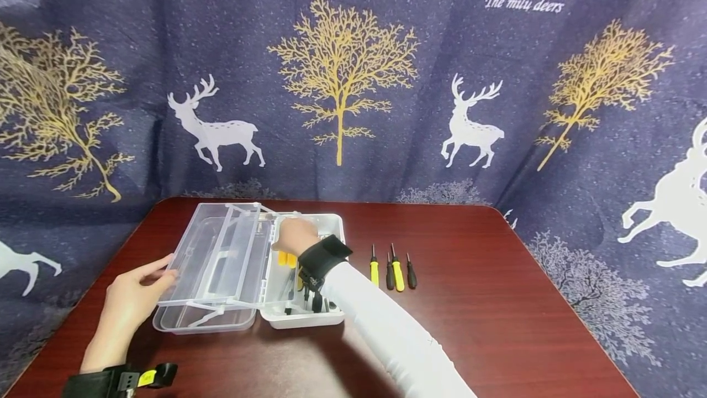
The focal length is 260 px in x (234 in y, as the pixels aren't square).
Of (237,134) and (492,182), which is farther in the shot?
(492,182)

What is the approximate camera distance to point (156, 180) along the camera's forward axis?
650 millimetres

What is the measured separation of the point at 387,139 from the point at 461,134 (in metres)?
0.194

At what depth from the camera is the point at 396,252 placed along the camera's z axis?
2.103 ft

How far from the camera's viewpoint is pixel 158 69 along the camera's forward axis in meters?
0.505

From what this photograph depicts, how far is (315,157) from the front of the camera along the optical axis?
671 mm

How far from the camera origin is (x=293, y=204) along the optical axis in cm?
74.2

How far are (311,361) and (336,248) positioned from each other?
230 millimetres

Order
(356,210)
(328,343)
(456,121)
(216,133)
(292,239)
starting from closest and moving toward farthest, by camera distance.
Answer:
1. (292,239)
2. (328,343)
3. (216,133)
4. (456,121)
5. (356,210)

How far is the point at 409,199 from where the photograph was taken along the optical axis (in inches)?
31.46

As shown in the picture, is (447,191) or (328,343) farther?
(447,191)

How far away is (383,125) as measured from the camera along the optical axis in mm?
620

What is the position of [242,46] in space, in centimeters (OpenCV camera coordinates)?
(-21.3, -32.1, 48.9)

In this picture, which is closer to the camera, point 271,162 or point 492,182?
point 271,162

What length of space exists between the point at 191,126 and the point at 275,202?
0.950ft

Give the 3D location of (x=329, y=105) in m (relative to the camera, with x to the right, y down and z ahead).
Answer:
(-0.058, -0.235, 0.580)

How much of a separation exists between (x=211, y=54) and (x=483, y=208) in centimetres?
83.5

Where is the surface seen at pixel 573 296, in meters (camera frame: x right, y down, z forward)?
(0.494, 0.244, 0.586)

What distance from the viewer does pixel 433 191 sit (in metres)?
0.784

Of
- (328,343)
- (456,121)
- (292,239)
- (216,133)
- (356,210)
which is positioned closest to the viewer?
(292,239)

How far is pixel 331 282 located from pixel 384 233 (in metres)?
0.346

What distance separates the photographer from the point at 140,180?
1.880ft

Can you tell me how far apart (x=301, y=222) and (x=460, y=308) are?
390mm
